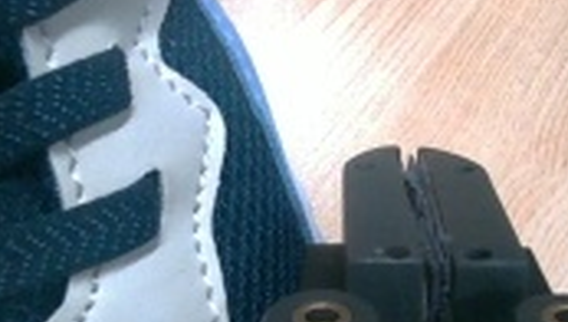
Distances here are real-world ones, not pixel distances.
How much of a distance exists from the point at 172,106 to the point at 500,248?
67 mm

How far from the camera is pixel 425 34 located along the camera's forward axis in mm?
169

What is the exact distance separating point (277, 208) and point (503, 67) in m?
0.075

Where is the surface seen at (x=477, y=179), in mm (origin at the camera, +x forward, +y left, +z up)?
(103, -29, -3)

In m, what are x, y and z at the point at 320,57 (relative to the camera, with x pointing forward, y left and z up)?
(0.162, -0.009, 0.023)

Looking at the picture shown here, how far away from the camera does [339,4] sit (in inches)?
6.69

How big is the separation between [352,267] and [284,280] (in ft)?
0.104

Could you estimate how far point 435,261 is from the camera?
0.086m

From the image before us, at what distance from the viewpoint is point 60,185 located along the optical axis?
12.1 cm

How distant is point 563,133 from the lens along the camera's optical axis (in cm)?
16.1

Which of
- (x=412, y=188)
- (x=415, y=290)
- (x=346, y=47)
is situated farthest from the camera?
(x=346, y=47)

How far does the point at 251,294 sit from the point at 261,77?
0.193 ft

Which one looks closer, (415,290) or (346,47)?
(415,290)

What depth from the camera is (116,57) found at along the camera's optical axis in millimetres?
129

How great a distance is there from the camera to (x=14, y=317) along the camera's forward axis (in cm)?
11.5

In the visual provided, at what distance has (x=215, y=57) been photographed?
133 mm

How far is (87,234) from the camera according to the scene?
0.118 m

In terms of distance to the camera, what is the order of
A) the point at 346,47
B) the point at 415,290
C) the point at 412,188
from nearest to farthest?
the point at 415,290
the point at 412,188
the point at 346,47

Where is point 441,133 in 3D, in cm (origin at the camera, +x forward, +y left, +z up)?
(15.7, -3.5, 0.6)

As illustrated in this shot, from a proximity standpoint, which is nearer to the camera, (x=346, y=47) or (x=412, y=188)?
(x=412, y=188)

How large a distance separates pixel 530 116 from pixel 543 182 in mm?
17

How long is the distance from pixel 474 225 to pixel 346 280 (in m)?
0.019
